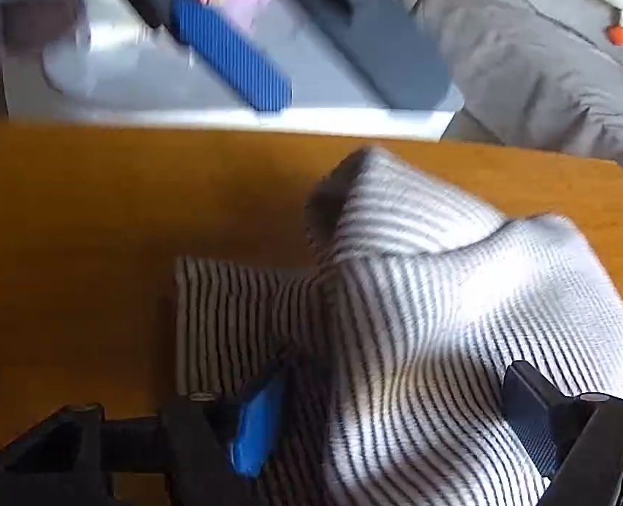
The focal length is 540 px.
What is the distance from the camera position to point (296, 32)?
73.4cm

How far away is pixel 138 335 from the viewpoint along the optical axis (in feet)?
0.60

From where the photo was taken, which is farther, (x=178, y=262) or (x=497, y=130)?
(x=497, y=130)

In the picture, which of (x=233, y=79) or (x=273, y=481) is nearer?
(x=273, y=481)

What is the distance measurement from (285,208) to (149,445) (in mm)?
176

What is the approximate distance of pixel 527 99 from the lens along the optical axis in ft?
3.60

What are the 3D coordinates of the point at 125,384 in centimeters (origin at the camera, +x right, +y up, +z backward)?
(-6.2, -4.3, -16.8)

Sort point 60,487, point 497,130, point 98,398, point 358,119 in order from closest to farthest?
point 60,487 → point 98,398 → point 358,119 → point 497,130

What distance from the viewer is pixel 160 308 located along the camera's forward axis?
194 millimetres

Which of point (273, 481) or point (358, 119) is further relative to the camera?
point (358, 119)

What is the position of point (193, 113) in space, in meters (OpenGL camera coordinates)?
(-0.116, 0.133, -0.507)

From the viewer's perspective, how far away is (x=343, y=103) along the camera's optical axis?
63.5 cm

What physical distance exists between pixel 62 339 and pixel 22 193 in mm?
73

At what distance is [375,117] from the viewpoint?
0.66 metres

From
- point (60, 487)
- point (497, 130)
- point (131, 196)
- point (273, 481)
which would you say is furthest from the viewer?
point (497, 130)

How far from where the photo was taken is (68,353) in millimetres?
167

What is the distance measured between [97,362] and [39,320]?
2.6cm

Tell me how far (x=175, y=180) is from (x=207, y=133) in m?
0.05

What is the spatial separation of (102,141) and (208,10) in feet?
0.29

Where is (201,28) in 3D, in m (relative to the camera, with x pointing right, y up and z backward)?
(-0.044, 0.084, -0.192)

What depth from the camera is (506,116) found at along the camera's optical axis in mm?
1147

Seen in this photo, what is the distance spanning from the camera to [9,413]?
14.5 centimetres
